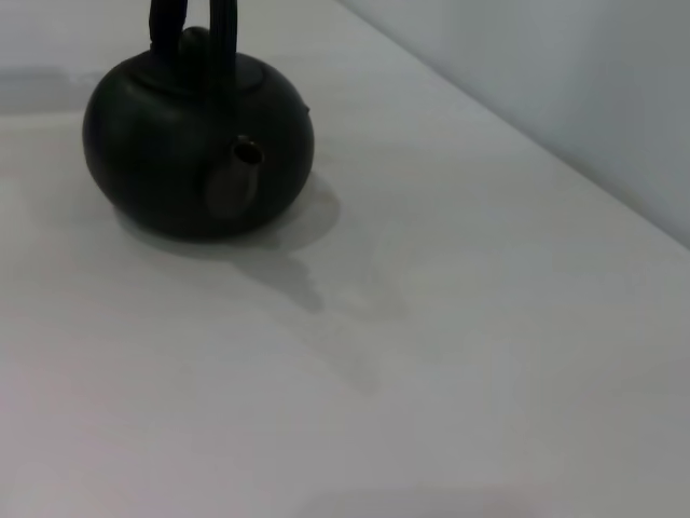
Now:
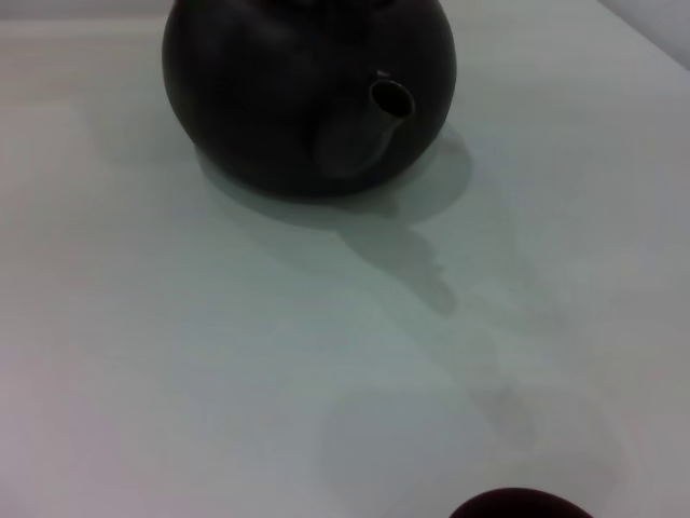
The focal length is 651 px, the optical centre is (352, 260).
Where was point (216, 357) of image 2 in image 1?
[136, 357]
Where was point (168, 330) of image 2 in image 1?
[97, 341]
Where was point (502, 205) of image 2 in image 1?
[362, 234]
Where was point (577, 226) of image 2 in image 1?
[418, 245]
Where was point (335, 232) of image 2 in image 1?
[230, 263]
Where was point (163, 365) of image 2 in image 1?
[94, 365]
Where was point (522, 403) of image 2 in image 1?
[370, 367]
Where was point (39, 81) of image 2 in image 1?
out of view
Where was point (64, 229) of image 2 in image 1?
[9, 276]
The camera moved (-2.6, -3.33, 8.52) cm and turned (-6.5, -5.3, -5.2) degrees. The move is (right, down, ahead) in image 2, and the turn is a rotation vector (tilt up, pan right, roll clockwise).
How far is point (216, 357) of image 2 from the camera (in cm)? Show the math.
Same point in image 1: (136, 357)
Lens distortion: small
Without the rotation = (136, 357) rotated by (6.5, 5.3, 5.2) degrees = (198, 264)
Shift in y = 264 − 357 = -93 px
Pixels from centre = 264 − 260 = 4 px
Depth = (focal length × move down − pixels from centre × move ahead) ÷ shift = (651 × (-3.33) − 4 × 8.52) ÷ (-93) = (-2167.83 − 34.08) ÷ (-93) = -2201.91 ÷ (-93) = 23.7 cm
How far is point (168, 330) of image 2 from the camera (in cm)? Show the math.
Same point in image 1: (97, 341)
Lens distortion: small
Without the rotation = (97, 341) rotated by (6.5, 5.3, 5.2) degrees = (163, 246)
Shift in y = 246 − 330 = -84 px
Pixels from centre = 246 − 260 = -14 px
Depth = (focal length × move down − pixels from centre × move ahead) ÷ shift = (651 × (-3.33) − (-14) × 8.52) ÷ (-84) = (-2167.83 − (-119.28)) ÷ (-84) = -2048.55 ÷ (-84) = 24.4 cm
